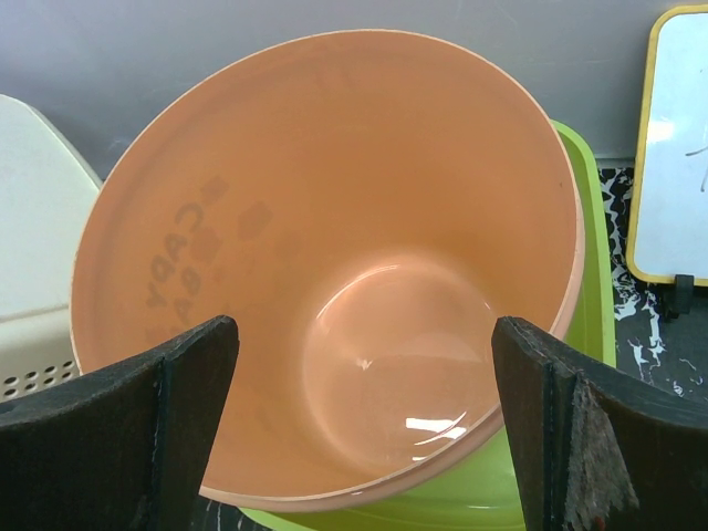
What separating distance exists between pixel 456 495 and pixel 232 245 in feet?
0.825

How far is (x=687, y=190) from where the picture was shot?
0.357 metres

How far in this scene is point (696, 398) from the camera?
35.2 centimetres

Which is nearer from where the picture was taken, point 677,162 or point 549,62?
point 677,162

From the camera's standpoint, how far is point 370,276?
0.456 m

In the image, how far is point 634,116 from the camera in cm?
43.0

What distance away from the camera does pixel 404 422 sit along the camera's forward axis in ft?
1.292

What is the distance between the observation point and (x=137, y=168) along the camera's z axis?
0.871 ft

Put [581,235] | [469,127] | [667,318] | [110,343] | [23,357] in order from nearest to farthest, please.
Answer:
[581,235] < [110,343] < [469,127] < [23,357] < [667,318]

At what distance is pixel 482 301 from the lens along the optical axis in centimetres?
41.7

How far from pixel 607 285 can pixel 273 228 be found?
250 millimetres

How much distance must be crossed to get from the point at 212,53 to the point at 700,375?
0.505 metres

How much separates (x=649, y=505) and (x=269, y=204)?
1.034ft

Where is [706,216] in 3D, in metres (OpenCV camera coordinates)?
(0.277, -0.039, 0.355)

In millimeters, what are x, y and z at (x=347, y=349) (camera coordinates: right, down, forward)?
(-5, 75, 435)

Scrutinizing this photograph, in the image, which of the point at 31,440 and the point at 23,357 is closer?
the point at 31,440

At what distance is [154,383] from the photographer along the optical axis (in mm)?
97

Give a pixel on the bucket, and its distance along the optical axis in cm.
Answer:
(341, 220), 39.9 cm
